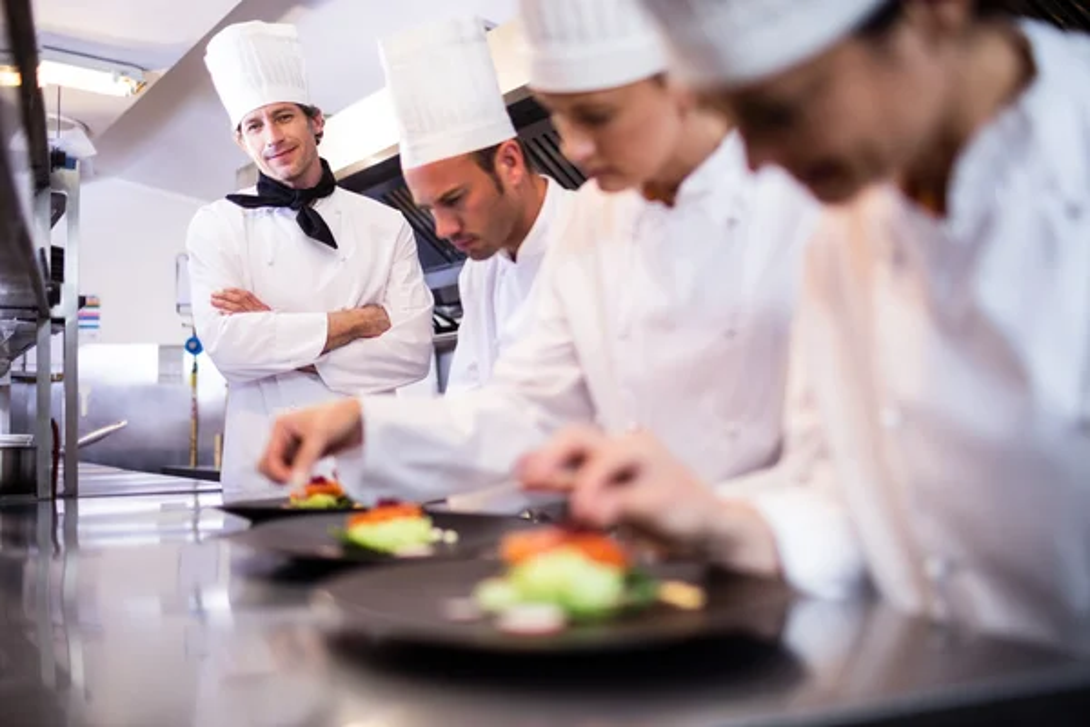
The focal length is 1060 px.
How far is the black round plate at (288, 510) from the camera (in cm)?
154.3
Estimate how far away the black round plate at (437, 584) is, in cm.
72.1
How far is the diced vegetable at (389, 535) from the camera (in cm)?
116.3
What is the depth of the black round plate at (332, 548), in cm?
125.5
